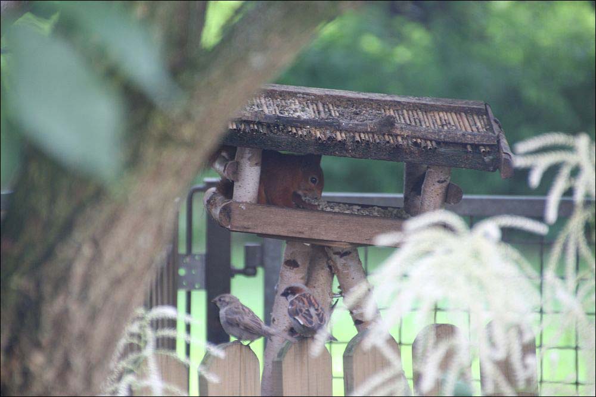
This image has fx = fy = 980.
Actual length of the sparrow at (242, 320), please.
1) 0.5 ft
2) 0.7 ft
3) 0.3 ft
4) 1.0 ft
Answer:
1
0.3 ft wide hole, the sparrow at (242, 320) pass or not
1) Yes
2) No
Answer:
1
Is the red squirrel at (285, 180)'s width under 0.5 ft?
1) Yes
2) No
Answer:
1
